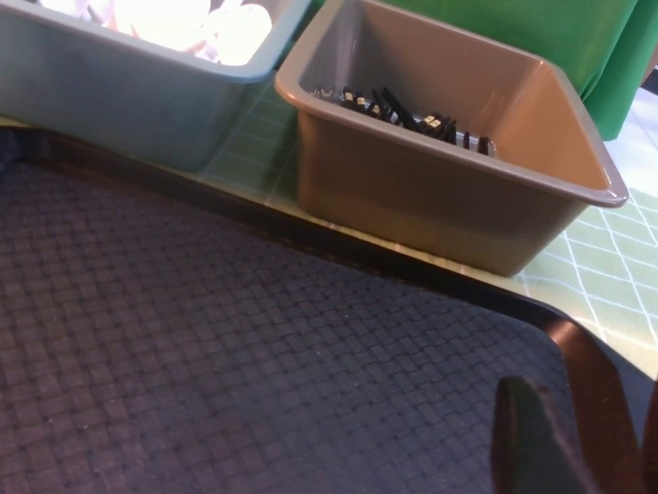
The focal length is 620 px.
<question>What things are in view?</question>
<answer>A dark woven-textured tray, two tubs with small items inside, green cloth, a checked surface</answer>
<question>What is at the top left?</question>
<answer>A grey-blue tub holding white objects</answer>
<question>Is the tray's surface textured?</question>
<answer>Yes, it has a woven-looking texture.</answer>
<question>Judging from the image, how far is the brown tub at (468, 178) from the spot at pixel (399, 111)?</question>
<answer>The direct distance between the brown tub at (468, 178) and the spot at pixel (399, 111) works out to 8.7 in.</answer>
